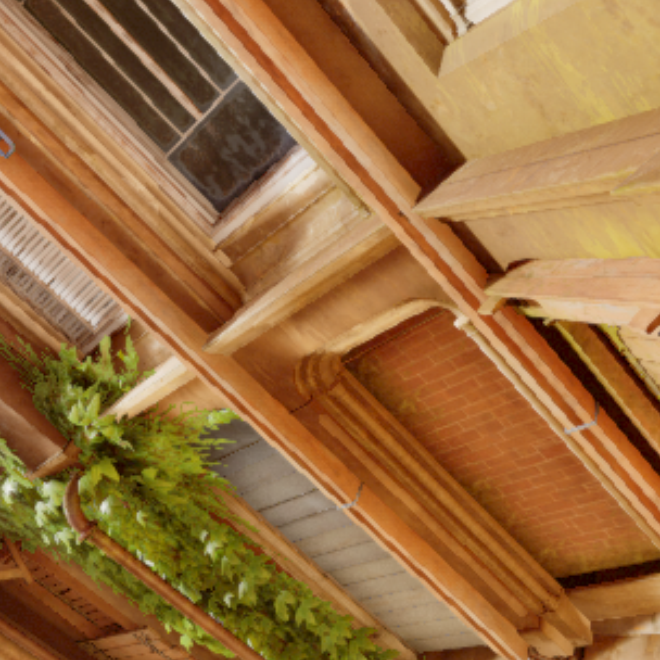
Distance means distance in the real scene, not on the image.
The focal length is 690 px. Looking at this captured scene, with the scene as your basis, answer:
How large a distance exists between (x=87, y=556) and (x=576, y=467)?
571 cm

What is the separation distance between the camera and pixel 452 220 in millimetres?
3995

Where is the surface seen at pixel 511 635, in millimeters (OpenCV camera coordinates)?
(1727, 2931, 6597)

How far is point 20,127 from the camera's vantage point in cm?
483

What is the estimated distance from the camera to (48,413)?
6683 millimetres

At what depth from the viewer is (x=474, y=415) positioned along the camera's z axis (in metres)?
5.75

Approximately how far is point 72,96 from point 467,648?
677 cm

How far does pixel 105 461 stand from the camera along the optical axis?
6.83m

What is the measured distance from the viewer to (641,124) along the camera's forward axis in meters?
2.59

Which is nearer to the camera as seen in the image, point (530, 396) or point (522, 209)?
point (522, 209)

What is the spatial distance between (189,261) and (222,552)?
338cm

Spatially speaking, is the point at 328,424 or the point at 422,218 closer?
the point at 422,218

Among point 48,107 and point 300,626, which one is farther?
point 300,626

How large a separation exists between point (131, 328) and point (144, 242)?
1303 millimetres

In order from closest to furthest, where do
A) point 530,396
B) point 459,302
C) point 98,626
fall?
1. point 459,302
2. point 530,396
3. point 98,626

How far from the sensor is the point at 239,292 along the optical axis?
5.34m

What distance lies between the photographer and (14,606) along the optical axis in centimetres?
1057

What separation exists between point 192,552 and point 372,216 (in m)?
4.54

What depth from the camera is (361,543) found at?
23.2 feet

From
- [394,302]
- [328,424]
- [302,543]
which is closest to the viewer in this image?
[394,302]

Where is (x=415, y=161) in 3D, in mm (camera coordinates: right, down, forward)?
(489, -968, 4096)

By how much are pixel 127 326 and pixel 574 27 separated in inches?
183

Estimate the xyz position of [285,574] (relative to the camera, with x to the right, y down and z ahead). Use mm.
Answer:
(-488, 2633, 7340)
